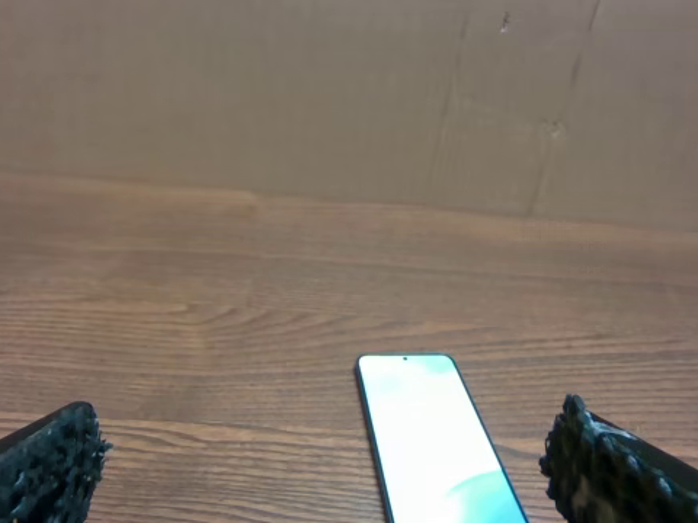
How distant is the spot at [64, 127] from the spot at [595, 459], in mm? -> Approx. 616 mm
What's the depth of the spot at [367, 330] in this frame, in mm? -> Approx. 394 mm
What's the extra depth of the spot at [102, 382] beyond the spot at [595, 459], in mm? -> Approx. 225 mm
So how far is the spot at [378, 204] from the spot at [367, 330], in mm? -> Approx. 259 mm
